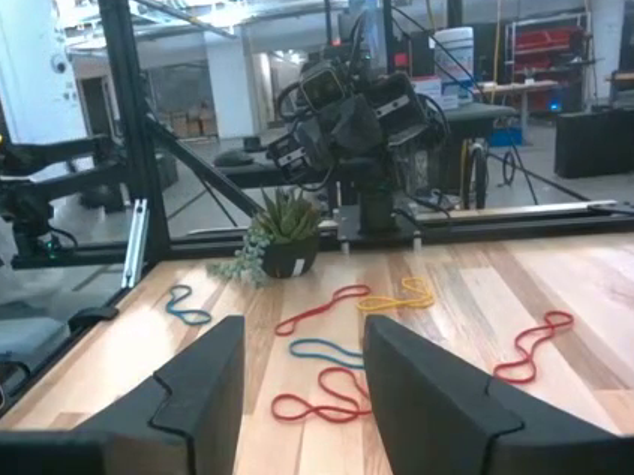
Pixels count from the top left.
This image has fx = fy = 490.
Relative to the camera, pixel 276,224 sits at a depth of 26 inches.
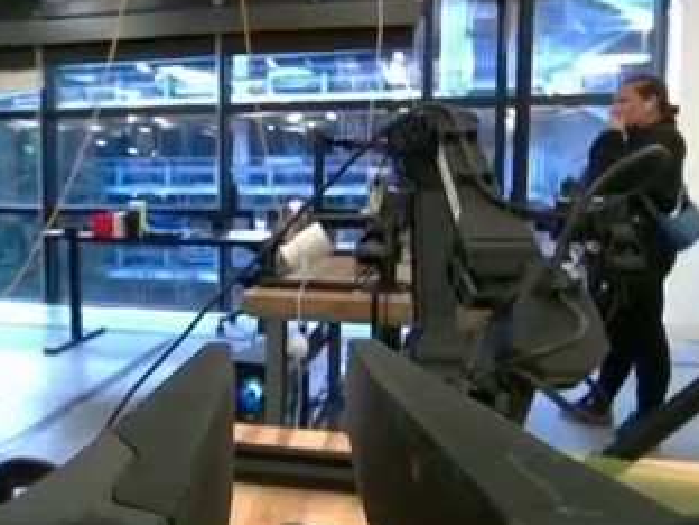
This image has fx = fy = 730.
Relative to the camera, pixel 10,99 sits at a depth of 194 inches.
